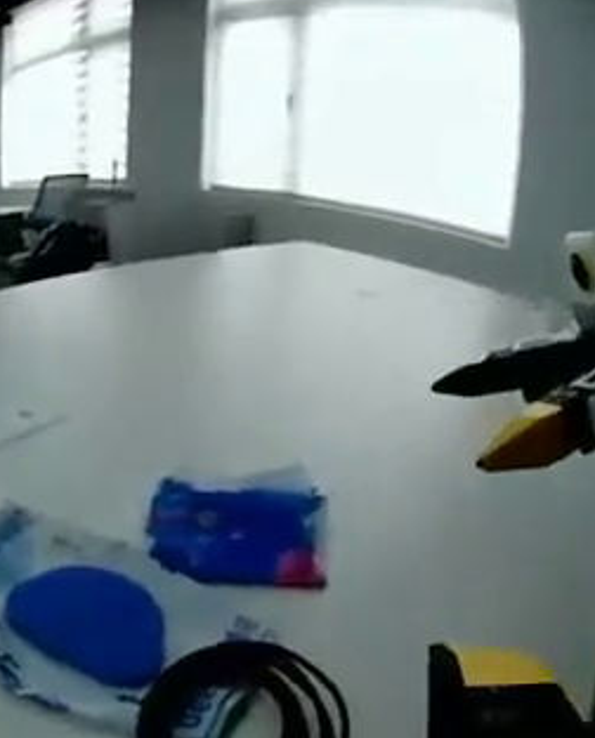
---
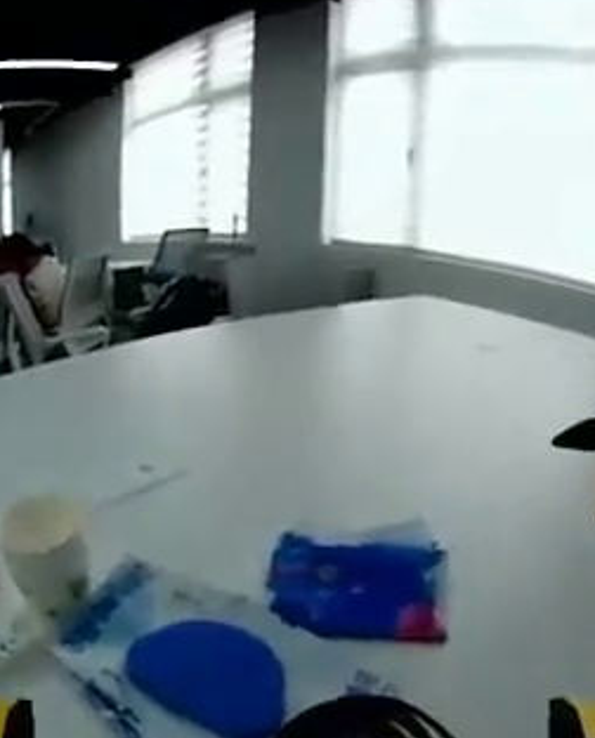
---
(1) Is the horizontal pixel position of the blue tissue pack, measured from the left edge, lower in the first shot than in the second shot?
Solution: Yes.
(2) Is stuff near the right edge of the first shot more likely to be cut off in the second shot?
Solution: Yes.
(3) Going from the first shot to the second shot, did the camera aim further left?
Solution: Yes.
